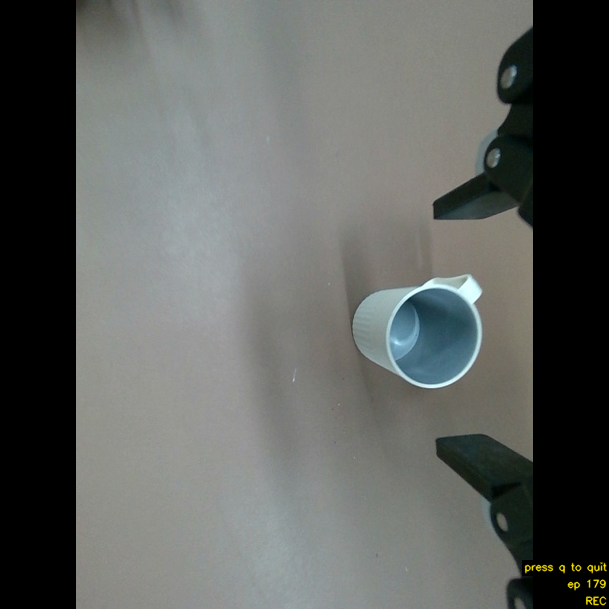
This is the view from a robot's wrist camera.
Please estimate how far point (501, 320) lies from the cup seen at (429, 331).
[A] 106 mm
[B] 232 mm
A

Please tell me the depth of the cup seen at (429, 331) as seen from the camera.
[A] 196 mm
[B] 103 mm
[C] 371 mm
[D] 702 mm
C

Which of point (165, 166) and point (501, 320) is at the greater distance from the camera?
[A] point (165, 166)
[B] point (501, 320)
B

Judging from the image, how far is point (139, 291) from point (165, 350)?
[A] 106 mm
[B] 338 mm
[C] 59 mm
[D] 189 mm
C

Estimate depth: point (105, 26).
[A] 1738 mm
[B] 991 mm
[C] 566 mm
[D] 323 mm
D

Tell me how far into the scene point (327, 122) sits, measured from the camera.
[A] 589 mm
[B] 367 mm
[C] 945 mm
B

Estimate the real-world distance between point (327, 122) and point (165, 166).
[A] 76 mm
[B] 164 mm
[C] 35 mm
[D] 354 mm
B

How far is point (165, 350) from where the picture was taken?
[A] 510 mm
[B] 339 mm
B

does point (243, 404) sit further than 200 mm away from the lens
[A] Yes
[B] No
A

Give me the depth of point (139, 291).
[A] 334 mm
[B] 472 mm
A

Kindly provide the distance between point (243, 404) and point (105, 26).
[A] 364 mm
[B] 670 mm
A

